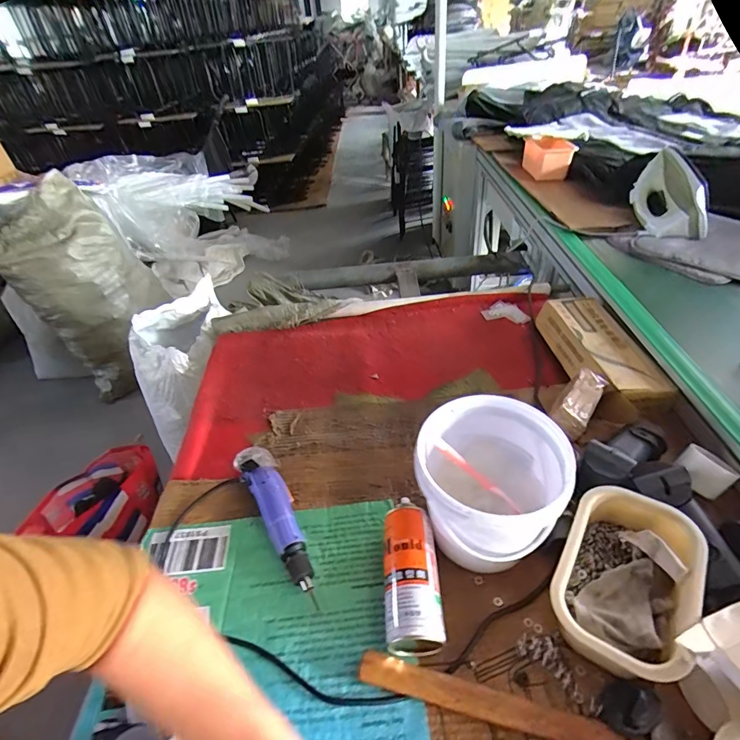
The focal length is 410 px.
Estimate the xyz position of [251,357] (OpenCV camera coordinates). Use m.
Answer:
(-0.278, -0.029, 0.968)

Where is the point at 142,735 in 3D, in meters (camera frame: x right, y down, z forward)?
(-0.241, 0.388, 0.437)

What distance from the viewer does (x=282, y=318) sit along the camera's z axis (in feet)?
3.388

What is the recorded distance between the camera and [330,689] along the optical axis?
1.532 ft

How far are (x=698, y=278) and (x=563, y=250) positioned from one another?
0.339 m

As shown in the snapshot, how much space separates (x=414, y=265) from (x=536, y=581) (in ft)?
3.023

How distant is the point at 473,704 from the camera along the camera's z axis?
0.432 metres

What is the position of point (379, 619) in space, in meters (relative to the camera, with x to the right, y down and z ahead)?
(0.012, 0.316, 0.520)

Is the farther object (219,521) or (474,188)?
(474,188)

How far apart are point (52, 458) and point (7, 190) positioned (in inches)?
50.40

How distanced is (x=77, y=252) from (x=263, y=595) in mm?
1713

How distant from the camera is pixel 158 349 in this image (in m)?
0.961

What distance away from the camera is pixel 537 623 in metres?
0.500

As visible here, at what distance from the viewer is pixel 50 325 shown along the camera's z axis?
1.808 metres

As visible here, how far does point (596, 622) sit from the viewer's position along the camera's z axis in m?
0.441

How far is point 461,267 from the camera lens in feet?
4.046

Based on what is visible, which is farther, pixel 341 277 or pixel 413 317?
pixel 341 277

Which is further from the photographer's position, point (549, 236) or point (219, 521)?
point (549, 236)

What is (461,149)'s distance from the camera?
6.653 feet

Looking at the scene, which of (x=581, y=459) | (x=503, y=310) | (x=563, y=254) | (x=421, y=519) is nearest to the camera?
(x=421, y=519)

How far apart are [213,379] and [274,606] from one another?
52.3cm

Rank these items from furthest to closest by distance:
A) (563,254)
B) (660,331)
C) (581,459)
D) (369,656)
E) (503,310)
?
1. (563,254)
2. (503,310)
3. (660,331)
4. (581,459)
5. (369,656)

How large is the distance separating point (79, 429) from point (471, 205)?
2.385 meters
